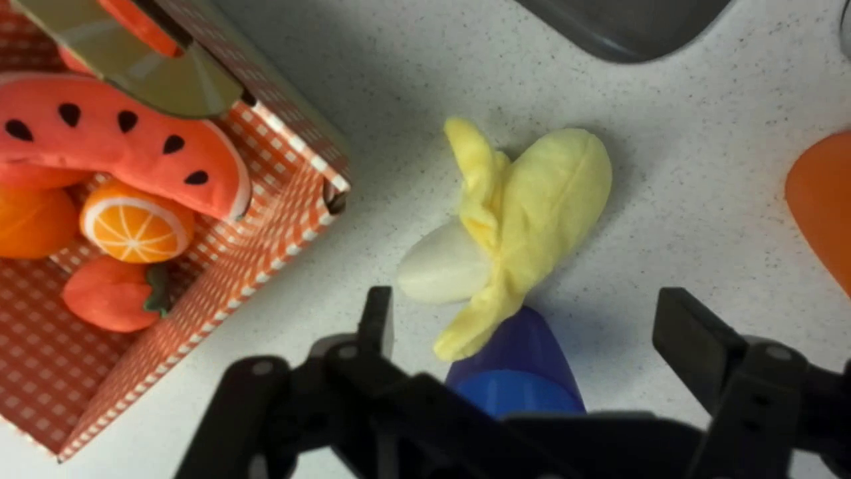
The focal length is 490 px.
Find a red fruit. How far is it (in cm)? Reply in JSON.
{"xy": [106, 293], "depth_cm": 28.5}
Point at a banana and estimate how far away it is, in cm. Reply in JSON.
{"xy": [528, 226], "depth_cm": 21.7}
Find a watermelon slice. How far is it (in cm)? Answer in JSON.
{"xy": [119, 144], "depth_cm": 23.3}
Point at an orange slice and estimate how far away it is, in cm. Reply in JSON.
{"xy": [137, 226], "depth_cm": 26.7}
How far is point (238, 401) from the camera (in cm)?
9.7
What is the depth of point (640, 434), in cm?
9.1
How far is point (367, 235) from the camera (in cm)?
30.1
